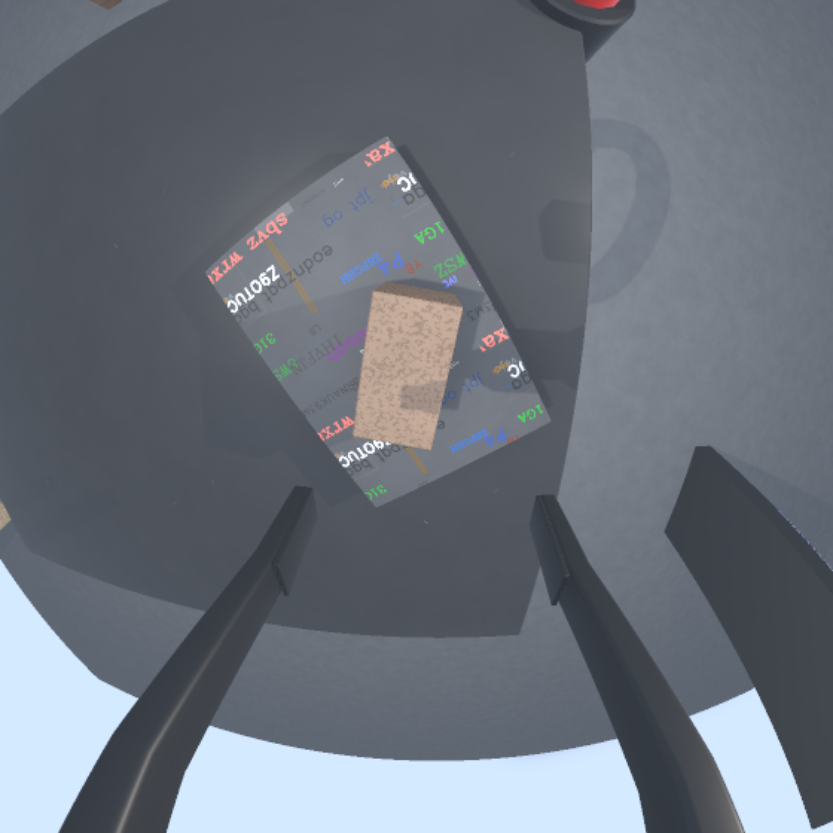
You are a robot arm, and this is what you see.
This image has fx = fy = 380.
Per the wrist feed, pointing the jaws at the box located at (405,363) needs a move up.
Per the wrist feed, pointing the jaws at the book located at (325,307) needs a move up.
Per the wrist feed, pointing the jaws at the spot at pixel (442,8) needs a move up.
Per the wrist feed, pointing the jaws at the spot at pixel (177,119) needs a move up.
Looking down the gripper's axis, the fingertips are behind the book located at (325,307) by 15 cm.
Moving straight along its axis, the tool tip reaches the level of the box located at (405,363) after 9 cm.
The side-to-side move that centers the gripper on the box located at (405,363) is 1 cm to the left.
